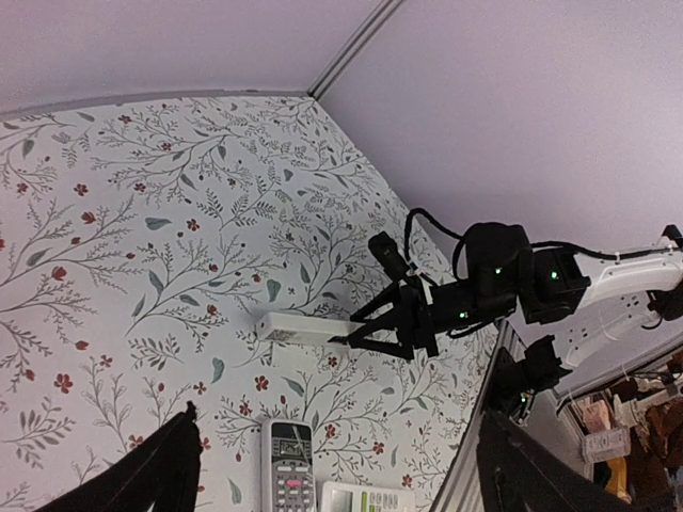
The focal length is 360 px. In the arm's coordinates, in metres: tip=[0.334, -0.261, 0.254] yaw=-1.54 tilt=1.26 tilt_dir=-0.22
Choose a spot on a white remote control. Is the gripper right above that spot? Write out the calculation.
White remote control: at (288, 485)
Going straight down, the gripper lands at: (157, 472)
Offset right in the picture ≈ 0.120 m
Offset up in the picture ≈ 0.007 m, after correcting for the viewing angle (in raw pixels, the point is below the landing spot)
Picture right, in the arm's axes = (cos(yaw), sin(yaw)) = (cos(-1.54), sin(-1.54)) = (0.031, -1.000)
Picture up, in the arm's axes = (-sin(yaw), cos(yaw)) = (1.000, 0.031)
Move = offset right × picture right + offset up × picture up = 0.120 × (0.031, -1.000) + 0.007 × (1.000, 0.031) = (0.011, -0.120) m
Goal = tip + move = (0.334, -0.261) + (0.011, -0.120) = (0.345, -0.381) m
Distance to move = √(0.011² + (-0.120)²) = 0.121 m
Lined up (within 0.02 m)? 0.121 ≥ 0.02, so no
